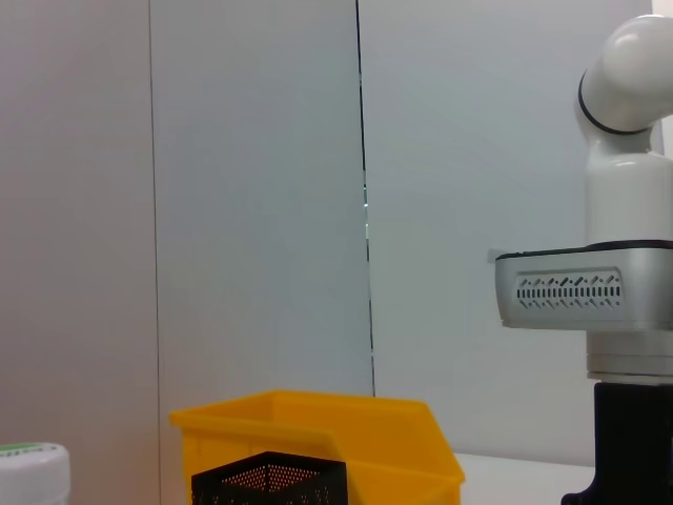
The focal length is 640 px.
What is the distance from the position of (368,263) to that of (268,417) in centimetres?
36.6

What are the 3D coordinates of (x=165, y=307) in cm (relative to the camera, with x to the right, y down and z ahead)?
(-16.5, 5.3, 64.5)

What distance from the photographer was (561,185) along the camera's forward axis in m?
0.836

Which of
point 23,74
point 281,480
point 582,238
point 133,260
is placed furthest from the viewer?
point 582,238

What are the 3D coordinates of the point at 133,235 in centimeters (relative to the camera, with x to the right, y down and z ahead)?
(-18.9, -1.9, 61.9)

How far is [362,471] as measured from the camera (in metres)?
0.597

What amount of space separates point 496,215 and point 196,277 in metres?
0.424

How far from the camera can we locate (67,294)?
21.92 inches

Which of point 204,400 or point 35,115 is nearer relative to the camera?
point 35,115

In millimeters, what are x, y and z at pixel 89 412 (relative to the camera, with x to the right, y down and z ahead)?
(-210, 139, 566)

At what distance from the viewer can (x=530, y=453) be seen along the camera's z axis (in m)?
0.837

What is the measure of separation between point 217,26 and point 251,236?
244 mm

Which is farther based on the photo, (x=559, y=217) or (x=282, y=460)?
(x=559, y=217)

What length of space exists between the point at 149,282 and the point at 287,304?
0.714 ft

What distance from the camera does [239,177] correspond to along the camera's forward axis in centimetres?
75.2

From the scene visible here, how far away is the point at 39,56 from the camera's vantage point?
1.819ft

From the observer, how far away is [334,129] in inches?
36.56

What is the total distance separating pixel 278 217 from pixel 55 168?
0.303 metres

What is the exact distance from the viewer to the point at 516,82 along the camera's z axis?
871 mm

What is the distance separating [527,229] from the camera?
0.853 metres

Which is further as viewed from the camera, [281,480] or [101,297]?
[101,297]

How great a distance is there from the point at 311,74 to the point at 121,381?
0.502m

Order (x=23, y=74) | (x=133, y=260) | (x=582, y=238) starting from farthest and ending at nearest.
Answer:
1. (x=582, y=238)
2. (x=133, y=260)
3. (x=23, y=74)
